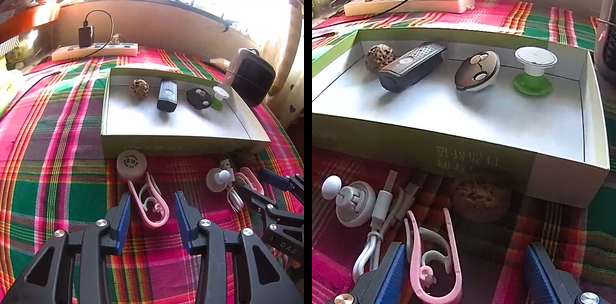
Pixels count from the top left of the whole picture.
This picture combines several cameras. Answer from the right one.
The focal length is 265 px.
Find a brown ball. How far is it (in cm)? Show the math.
Location: (481, 201)
Edges: (452, 195), (511, 202)
Size in pixels = sqrt((511 - 452)^2 + (202 - 195)^2) = 59 px
True size: about 2.8 cm
Distance from the camera = focal length * true size / size in pixels = 265 * 2.8 / 59 = 12.6 cm
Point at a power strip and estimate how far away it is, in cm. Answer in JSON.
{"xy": [410, 3], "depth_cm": 37.4}
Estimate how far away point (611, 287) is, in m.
0.112
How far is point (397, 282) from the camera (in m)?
0.099
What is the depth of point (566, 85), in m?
0.215
